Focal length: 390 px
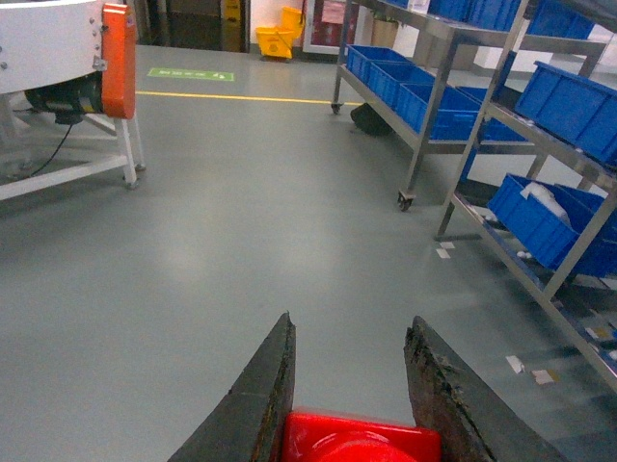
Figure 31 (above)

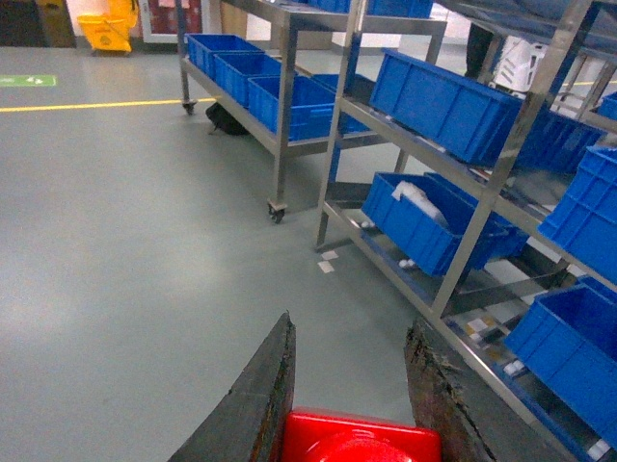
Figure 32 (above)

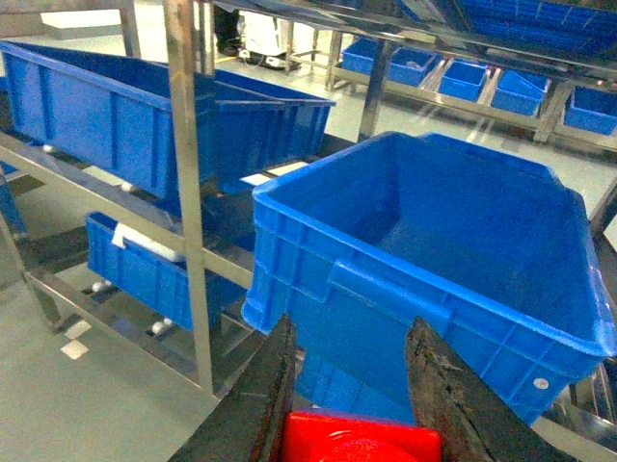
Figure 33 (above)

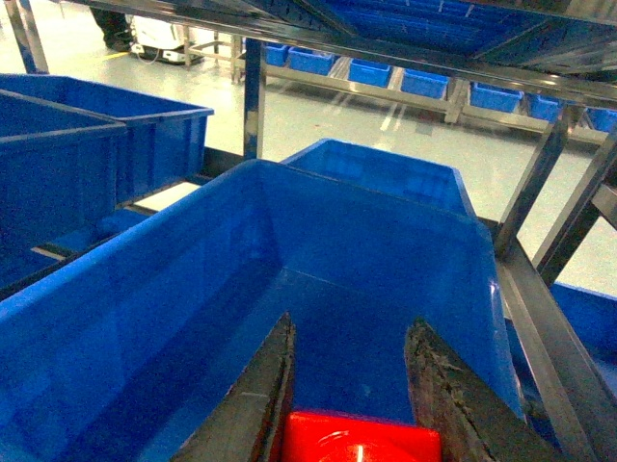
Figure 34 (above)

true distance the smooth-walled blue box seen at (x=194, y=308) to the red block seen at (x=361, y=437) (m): 0.44
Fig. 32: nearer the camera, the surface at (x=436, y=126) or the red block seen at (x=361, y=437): red block seen at (x=361, y=437)
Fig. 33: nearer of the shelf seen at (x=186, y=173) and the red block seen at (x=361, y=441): red block
